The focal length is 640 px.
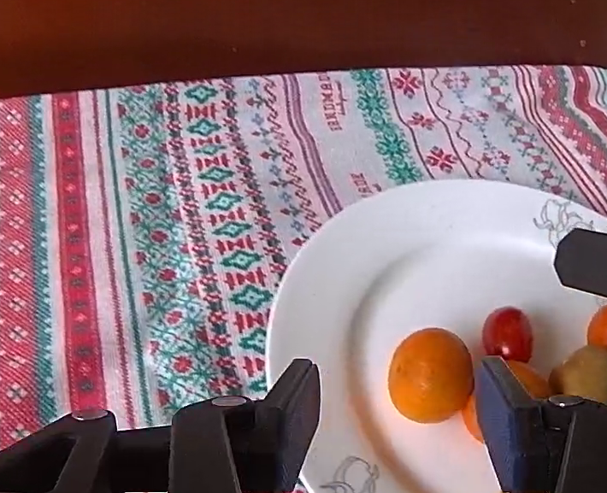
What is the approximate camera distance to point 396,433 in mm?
217

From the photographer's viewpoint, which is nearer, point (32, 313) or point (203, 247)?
point (32, 313)

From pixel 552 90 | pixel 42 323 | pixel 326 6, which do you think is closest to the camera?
pixel 42 323

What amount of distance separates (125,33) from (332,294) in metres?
0.177

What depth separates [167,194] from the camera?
289 mm

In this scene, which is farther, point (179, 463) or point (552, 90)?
point (552, 90)

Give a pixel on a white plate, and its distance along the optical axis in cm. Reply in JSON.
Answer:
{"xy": [424, 246], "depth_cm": 27.7}

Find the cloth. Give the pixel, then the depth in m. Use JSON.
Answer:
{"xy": [14, 246], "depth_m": 0.259}

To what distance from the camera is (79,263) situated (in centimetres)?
25.7

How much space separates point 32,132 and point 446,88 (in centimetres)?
23.1

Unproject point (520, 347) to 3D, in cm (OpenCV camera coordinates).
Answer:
(8.3, 4.0, 23.6)

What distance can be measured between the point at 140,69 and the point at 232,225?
0.117 m

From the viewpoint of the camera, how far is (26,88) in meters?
0.318

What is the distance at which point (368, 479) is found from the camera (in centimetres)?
19.8

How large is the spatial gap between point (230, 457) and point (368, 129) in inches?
10.45

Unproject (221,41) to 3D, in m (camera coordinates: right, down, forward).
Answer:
(-0.046, -0.108, 0.328)

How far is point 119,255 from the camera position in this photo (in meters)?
0.262

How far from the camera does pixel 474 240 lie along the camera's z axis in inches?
11.16

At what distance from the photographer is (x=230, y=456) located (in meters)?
0.087
